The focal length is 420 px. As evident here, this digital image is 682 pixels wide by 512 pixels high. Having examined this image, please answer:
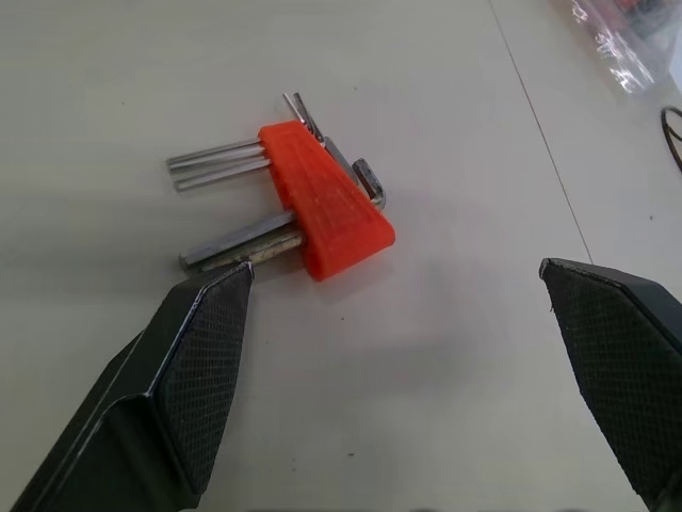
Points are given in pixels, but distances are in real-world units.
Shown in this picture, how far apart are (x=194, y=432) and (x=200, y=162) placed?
0.081 meters

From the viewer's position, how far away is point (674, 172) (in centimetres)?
33.5

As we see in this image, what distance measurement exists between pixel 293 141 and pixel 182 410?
9.1 cm

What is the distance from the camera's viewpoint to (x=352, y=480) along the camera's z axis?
0.363ft

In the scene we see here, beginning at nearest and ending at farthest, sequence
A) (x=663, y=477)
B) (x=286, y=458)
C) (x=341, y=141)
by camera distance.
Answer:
1. (x=663, y=477)
2. (x=286, y=458)
3. (x=341, y=141)

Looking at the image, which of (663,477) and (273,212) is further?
(273,212)

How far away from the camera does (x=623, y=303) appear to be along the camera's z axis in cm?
7.1

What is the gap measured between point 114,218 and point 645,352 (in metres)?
0.117

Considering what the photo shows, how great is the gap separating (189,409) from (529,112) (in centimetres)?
26.1

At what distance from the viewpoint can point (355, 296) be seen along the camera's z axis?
0.133m

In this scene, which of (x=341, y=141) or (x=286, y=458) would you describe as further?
(x=341, y=141)

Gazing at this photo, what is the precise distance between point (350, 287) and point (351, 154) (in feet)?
0.169

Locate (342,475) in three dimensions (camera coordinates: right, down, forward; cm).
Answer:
(0.2, 5.7, 11.0)

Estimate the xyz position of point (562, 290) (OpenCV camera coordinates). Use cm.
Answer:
(5.1, 0.8, 9.3)

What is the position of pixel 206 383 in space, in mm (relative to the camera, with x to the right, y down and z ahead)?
(-22, 22, 72)

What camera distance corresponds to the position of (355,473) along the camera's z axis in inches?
4.40

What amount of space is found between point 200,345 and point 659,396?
0.074 meters

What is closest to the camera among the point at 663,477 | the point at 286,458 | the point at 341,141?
the point at 663,477

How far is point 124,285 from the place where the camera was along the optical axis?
0.103m

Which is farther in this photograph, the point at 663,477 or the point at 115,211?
the point at 115,211

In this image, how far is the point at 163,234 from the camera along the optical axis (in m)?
0.113

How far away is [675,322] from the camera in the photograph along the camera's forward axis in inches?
2.55

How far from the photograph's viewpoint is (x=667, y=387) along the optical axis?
0.206 ft
